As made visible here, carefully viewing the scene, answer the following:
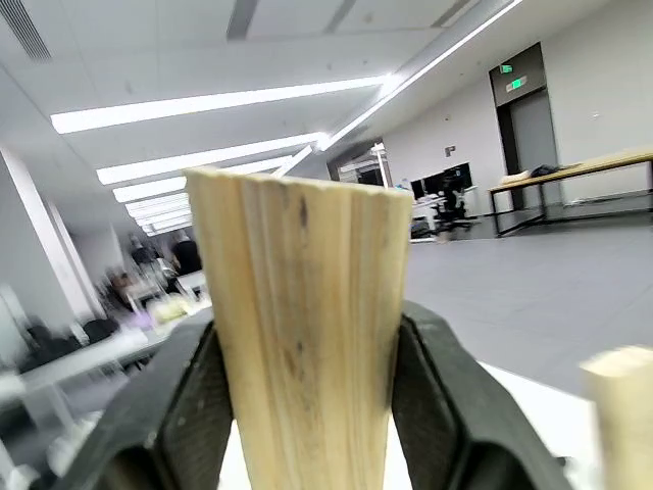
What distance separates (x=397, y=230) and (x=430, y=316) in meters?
0.025

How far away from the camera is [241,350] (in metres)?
0.070

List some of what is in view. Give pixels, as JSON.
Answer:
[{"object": "dark doorway", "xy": [532, 133]}, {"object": "green lit sign", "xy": [517, 83]}]

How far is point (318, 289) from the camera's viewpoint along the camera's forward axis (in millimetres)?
63

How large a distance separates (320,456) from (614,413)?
0.181m

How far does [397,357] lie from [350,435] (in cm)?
2.3

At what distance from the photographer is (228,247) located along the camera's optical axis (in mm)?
62

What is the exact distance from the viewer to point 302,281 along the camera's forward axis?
0.063 metres

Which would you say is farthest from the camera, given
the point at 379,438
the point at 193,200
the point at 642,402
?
the point at 642,402

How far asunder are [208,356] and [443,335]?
0.052 meters

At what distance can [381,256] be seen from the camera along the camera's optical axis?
6.4cm

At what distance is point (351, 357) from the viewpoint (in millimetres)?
70

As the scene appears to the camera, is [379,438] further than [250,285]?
Yes

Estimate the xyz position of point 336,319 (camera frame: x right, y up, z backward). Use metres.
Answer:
(0.003, -0.010, -0.066)

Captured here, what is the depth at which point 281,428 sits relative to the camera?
76 millimetres

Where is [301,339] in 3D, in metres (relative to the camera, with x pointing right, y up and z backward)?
(-0.004, -0.014, -0.067)

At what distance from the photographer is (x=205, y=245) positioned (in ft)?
0.210

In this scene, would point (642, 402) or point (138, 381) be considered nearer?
point (138, 381)
